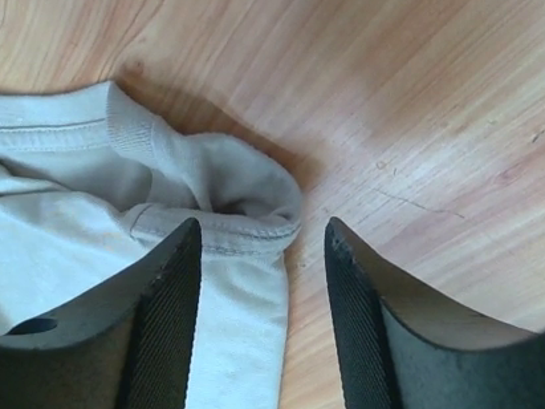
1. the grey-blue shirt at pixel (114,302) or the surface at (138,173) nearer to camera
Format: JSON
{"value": "grey-blue shirt at pixel (114,302)"}
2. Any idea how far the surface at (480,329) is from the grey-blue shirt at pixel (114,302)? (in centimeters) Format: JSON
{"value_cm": 6.0}
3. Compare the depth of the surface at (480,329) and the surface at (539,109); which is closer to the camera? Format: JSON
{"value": "surface at (480,329)"}
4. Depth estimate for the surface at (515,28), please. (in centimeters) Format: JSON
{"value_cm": 13.1}
